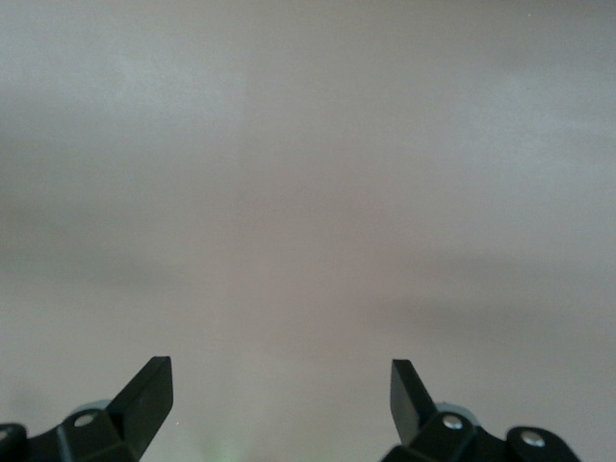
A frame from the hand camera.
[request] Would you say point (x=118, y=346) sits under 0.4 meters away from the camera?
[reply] No.
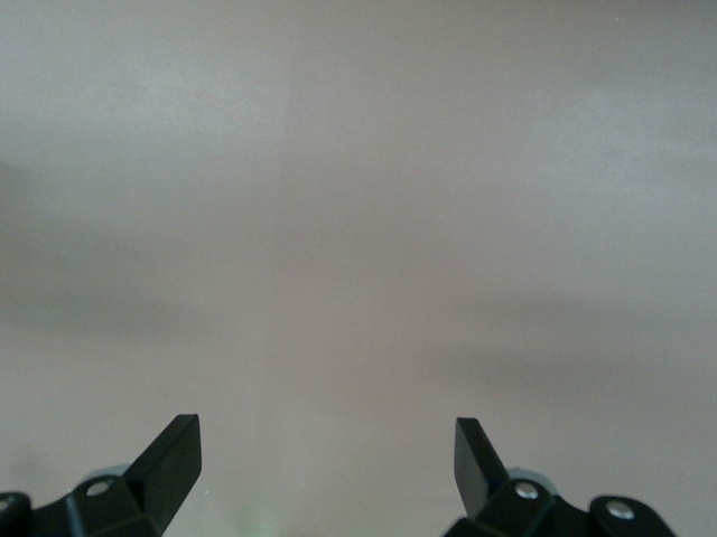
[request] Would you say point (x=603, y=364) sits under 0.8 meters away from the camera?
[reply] Yes.
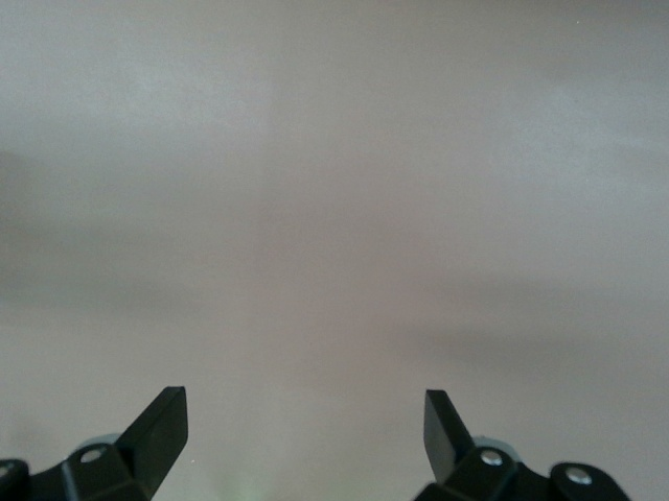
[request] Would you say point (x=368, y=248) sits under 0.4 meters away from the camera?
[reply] No.
